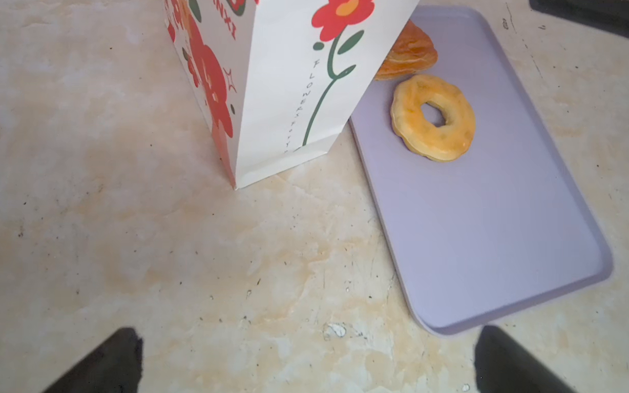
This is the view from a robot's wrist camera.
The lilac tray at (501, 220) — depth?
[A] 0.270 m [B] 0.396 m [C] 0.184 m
B
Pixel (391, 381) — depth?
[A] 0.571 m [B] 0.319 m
B
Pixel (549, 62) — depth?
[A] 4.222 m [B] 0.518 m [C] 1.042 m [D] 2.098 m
B
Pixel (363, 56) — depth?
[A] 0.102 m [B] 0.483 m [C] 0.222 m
C
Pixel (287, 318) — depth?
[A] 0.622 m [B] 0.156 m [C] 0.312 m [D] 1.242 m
C
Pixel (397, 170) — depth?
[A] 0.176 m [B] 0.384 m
B
